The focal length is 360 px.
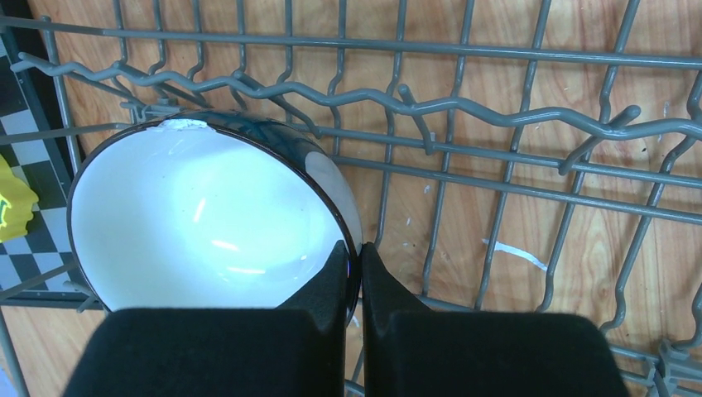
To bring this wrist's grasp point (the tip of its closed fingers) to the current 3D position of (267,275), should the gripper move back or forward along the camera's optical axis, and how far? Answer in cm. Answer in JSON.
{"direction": "forward", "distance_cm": 3.2}

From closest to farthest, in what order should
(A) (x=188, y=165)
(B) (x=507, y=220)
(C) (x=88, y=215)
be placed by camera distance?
(C) (x=88, y=215)
(A) (x=188, y=165)
(B) (x=507, y=220)

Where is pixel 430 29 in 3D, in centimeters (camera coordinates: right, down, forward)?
(3.3, -7.9, 16.2)

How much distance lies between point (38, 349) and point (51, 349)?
25mm

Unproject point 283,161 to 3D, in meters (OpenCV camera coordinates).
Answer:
(-0.023, -0.013, 0.113)

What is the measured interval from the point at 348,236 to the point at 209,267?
92 millimetres

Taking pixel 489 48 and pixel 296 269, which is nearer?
pixel 489 48

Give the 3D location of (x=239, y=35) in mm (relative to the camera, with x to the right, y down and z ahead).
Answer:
(-63, -89, 191)

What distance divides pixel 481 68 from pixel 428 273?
0.108 metres

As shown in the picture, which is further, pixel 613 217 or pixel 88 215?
pixel 613 217

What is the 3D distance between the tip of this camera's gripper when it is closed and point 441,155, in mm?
67

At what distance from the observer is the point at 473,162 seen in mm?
174

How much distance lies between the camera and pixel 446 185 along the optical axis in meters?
0.182

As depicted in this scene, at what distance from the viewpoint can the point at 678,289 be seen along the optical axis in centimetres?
16.0

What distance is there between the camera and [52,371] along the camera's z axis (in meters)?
0.387

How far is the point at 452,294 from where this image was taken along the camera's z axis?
199mm

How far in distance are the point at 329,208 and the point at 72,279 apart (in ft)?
0.944

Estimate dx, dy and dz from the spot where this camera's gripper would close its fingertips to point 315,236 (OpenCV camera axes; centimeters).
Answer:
(-1.9, -0.2, 2.0)

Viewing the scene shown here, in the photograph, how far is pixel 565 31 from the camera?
0.145 m

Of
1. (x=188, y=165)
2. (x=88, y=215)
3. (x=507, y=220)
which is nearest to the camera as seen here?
(x=88, y=215)

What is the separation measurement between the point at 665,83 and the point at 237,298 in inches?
8.25

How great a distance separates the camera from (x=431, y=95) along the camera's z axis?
0.171 meters

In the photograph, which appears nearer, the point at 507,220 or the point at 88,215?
the point at 88,215

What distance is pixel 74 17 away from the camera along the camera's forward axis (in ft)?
0.760

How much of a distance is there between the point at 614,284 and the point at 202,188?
200 millimetres

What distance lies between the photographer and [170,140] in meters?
0.137

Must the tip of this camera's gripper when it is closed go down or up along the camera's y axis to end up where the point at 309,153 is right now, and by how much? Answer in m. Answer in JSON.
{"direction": "up", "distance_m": 0.035}
